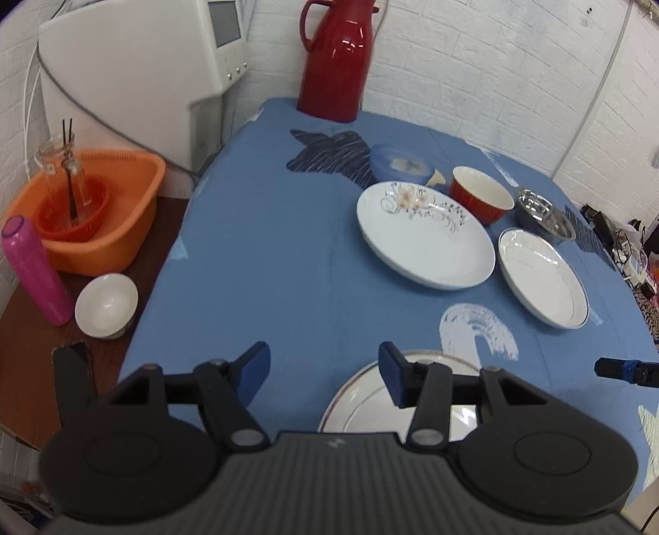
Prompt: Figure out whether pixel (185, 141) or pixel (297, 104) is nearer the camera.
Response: Comparing how far pixel (297, 104) and pixel (185, 141) are from the camera, the nearer is pixel (185, 141).

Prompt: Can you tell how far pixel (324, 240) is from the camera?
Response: From the lens, pixel (324, 240) is about 341 millimetres away.

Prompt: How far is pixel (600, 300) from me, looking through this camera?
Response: The range from the camera to pixel (600, 300) is 414 millimetres.

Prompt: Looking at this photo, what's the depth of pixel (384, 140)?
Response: The z-distance from the camera to pixel (384, 140) is 582 millimetres.

